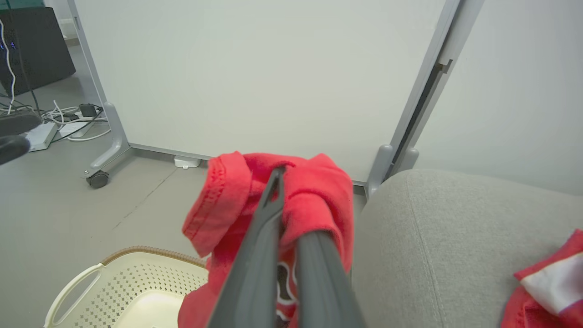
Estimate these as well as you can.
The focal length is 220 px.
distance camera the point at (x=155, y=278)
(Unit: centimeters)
47 cm

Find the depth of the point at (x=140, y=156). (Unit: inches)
36 in

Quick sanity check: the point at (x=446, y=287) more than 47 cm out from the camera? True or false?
False

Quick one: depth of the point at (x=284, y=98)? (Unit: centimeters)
65 cm

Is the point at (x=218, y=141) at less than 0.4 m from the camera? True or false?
False

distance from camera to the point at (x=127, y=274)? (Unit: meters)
0.45 m

